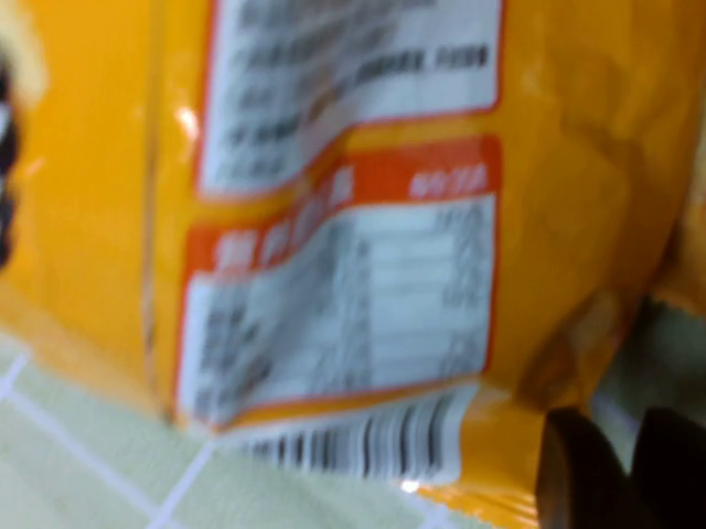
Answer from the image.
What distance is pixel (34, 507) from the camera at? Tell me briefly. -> 6.8 inches.
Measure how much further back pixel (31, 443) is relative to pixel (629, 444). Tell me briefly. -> Approximately 1.2 inches.
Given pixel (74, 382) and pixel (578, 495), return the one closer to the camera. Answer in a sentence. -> Pixel (578, 495) is nearer.
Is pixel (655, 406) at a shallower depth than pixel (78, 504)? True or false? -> true
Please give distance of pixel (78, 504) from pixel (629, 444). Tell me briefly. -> Approximately 5.2 inches.
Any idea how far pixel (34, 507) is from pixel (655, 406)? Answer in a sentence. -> My estimate is 6.0 inches.
